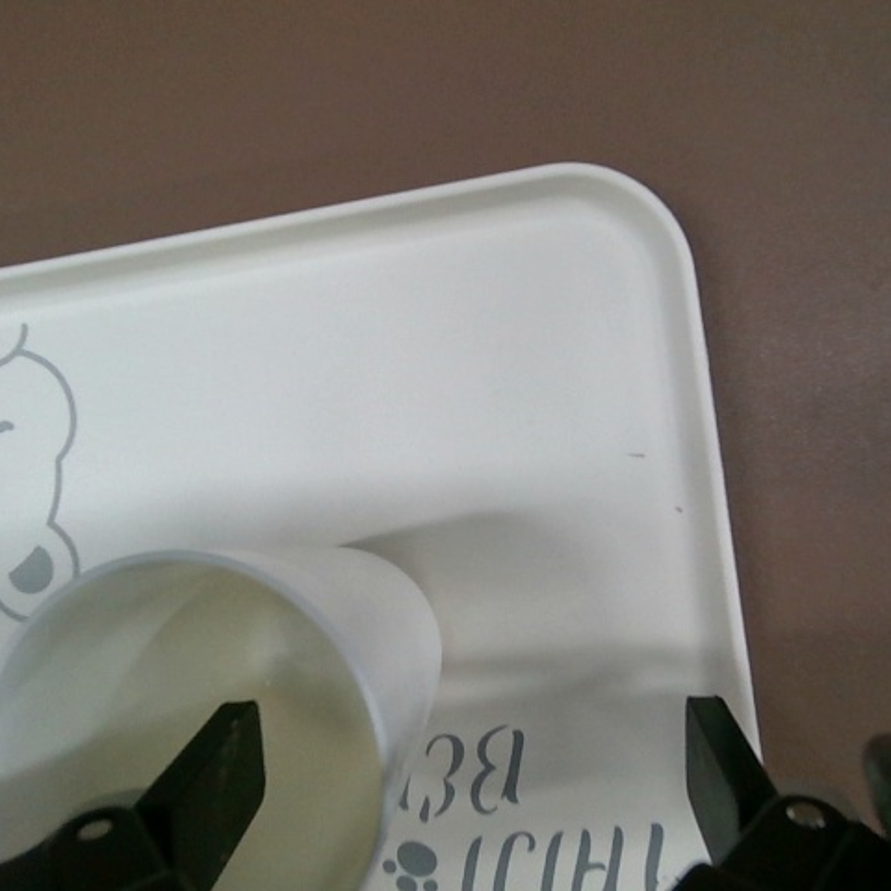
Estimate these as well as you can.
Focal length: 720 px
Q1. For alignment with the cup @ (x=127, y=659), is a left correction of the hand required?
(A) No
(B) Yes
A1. B

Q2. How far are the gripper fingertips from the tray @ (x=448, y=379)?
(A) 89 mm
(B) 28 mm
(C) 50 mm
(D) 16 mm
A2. A

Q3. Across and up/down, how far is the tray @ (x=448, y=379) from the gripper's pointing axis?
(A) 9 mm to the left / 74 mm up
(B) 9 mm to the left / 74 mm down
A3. A

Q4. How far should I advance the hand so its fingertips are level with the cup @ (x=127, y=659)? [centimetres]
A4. 0.7 cm

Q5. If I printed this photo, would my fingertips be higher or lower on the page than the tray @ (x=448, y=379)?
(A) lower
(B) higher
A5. A

